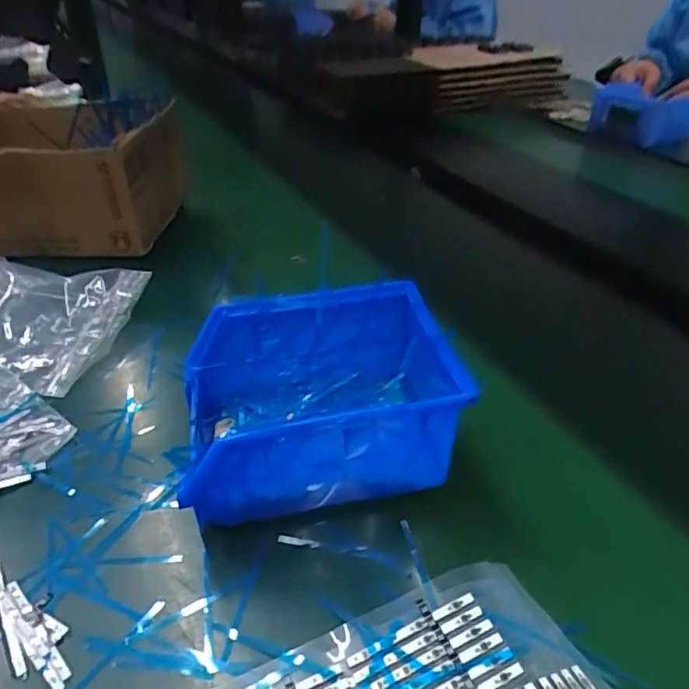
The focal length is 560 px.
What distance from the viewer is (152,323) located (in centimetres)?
45.1

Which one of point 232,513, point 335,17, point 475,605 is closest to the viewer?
point 475,605

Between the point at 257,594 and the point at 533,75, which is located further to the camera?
the point at 533,75

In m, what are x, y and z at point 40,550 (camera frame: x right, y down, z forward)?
(-0.151, 0.103, 0.279)

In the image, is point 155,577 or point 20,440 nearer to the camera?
point 155,577

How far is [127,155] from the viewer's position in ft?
1.665

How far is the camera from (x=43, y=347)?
409mm

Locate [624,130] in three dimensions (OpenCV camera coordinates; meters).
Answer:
(0.429, -0.329, 0.860)

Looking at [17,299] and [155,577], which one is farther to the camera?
[17,299]

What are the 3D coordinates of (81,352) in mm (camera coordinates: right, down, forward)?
(-188, 6, 400)

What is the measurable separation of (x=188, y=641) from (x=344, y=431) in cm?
11.3

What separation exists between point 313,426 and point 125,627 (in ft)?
0.400

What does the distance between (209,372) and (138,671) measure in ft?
0.520

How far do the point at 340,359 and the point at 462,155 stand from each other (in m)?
1.076

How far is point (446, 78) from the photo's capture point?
1.117 m

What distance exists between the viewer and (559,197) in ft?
3.362

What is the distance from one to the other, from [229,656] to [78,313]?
29.0cm

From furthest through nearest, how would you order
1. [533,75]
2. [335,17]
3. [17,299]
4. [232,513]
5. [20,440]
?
1. [335,17]
2. [533,75]
3. [17,299]
4. [20,440]
5. [232,513]

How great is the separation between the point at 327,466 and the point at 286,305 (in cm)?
9.9

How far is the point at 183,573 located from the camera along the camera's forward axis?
26.8 cm

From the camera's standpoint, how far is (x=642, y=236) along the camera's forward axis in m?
0.974

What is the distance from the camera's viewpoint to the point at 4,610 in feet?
0.829

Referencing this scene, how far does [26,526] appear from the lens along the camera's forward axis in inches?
11.52
